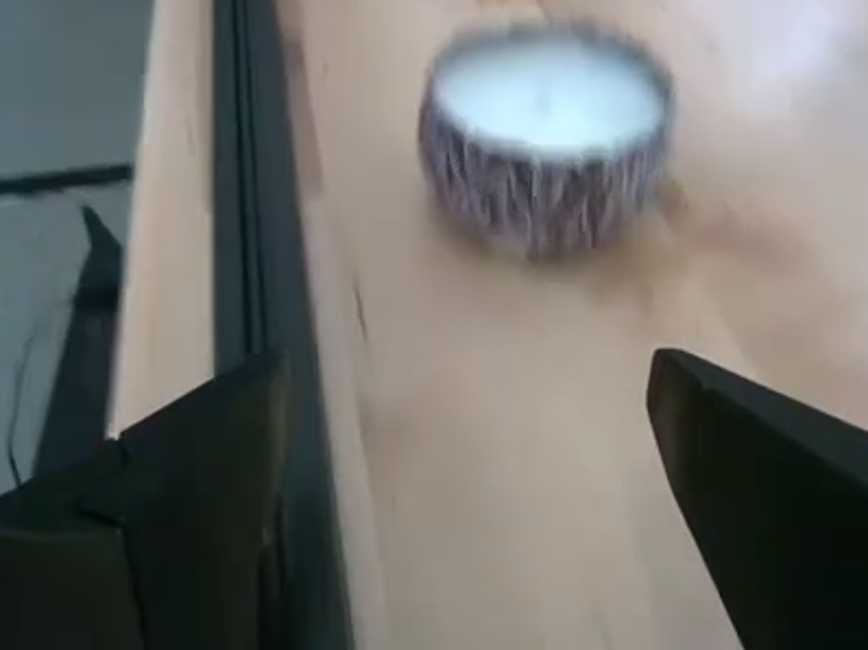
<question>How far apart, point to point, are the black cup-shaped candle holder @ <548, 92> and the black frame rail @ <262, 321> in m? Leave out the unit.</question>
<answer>0.084</answer>
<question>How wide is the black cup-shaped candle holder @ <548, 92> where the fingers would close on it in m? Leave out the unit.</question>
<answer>0.057</answer>
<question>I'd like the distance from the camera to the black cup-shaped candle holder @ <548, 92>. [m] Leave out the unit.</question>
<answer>0.166</answer>
